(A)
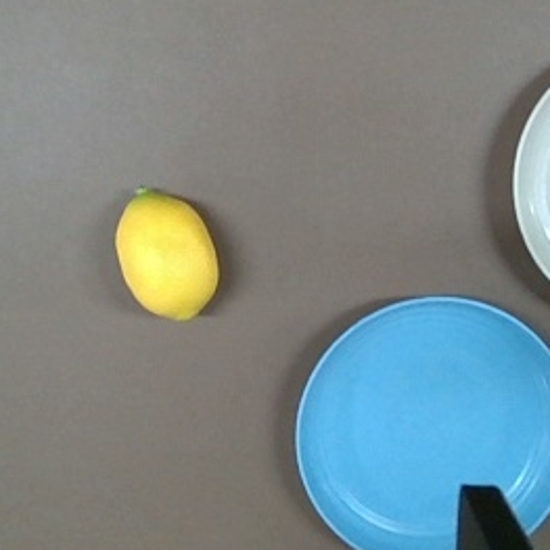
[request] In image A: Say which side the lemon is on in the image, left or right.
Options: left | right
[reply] left
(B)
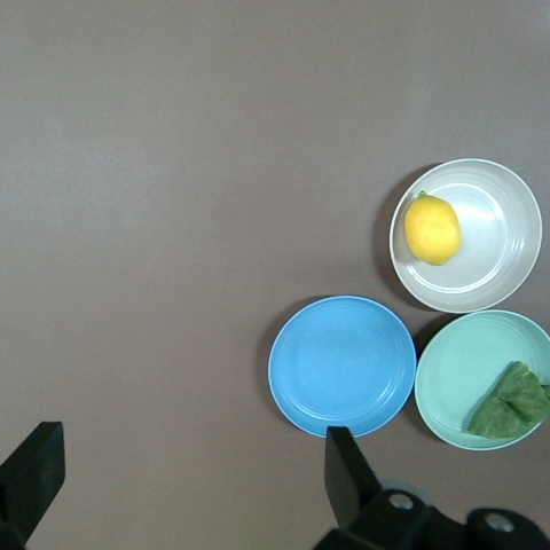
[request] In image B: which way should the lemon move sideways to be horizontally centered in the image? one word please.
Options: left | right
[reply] left
